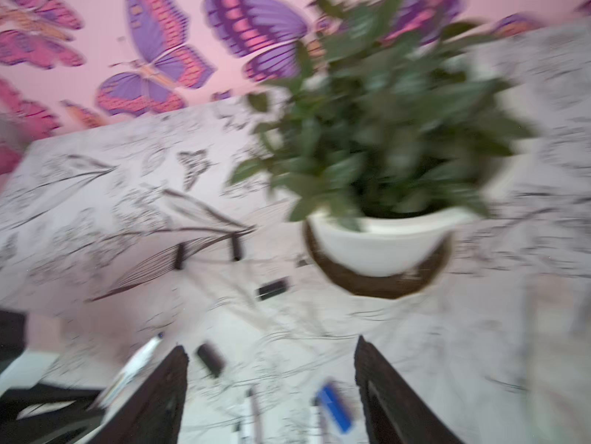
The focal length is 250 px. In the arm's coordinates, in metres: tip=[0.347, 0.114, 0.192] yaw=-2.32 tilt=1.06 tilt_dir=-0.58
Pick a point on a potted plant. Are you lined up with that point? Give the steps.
Potted plant: at (383, 154)
Going straight down, the gripper lands at: (326, 375)
Offset right in the picture ≈ 0.061 m
Offset up in the picture ≈ 0.087 m
Picture right, in the arm's axes = (cos(yaw), sin(yaw)) = (cos(-2.32), sin(-2.32)) = (-0.681, -0.732)
Picture up, in the arm's axes = (-sin(yaw), cos(yaw)) = (0.732, -0.681)
Move = offset right × picture right + offset up × picture up = 0.061 × (-0.681, -0.732) + 0.087 × (0.732, -0.681) = (0.022, -0.104) m
New position = tip + move = (0.347, 0.114) + (0.022, -0.104) = (0.369, 0.010) m
Length of the move = √(0.022² + (-0.104)²) = 0.106 m
Lined up (within 0.02 m)? 0.106 ≥ 0.02, so no
